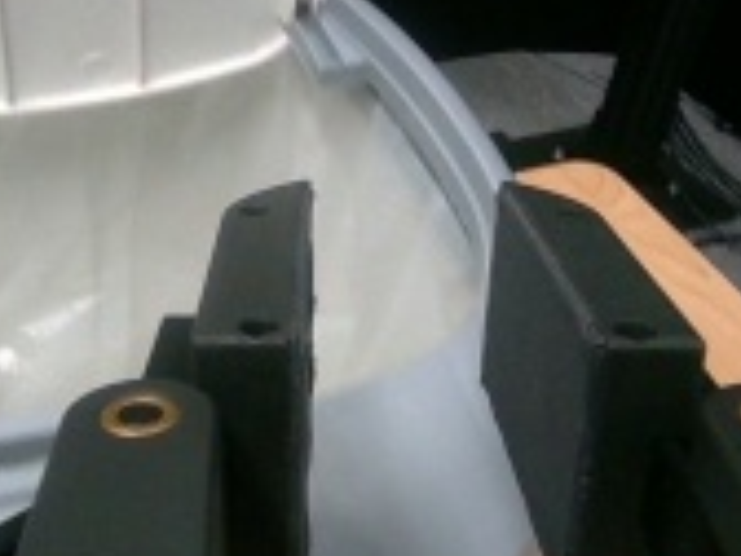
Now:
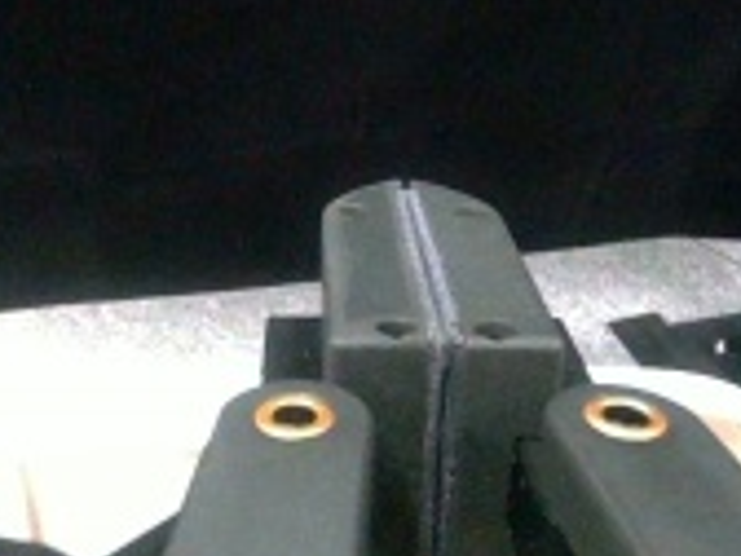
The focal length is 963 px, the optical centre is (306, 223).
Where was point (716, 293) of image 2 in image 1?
[553, 109]
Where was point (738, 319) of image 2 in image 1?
[573, 129]
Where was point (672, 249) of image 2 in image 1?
[511, 66]
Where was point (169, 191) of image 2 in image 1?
hidden
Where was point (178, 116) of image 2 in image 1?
out of view
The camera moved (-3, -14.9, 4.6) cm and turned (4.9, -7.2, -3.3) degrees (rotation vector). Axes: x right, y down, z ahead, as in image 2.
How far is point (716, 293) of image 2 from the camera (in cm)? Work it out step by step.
Match in image 1: (553, 109)
Lens distortion: small
With the camera's turn undone = (553, 109) rotated by (-4.9, 7.2, 3.3) degrees = (689, 207)
Disparity in y = 207 - 293 = -86 px
Pixels from centre = 207 - 223 = -16 px
Depth = (focal length * move down - pixels from centre * move ahead) / disparity = (963 * (-14.9) - (-16) * 4.6) / (-86) = (-14348.7 - (-73.6)) / (-86) = -14275.1 / (-86) = 166.0 cm
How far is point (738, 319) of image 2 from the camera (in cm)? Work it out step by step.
Match in image 1: (573, 129)
Lens distortion: small
With the camera's turn undone = (573, 129) rotated by (-4.9, 7.2, 3.3) degrees = (710, 229)
Disparity in y = 229 - 319 = -90 px
Pixels from centre = 229 - 223 = 6 px
Depth = (focal length * move down - pixels from centre * move ahead) / disparity = (963 * (-14.9) - 6 * 4.6) / (-90) = (-14348.7 - 27.6) / (-90) = -14376.3 / (-90) = 159.7 cm
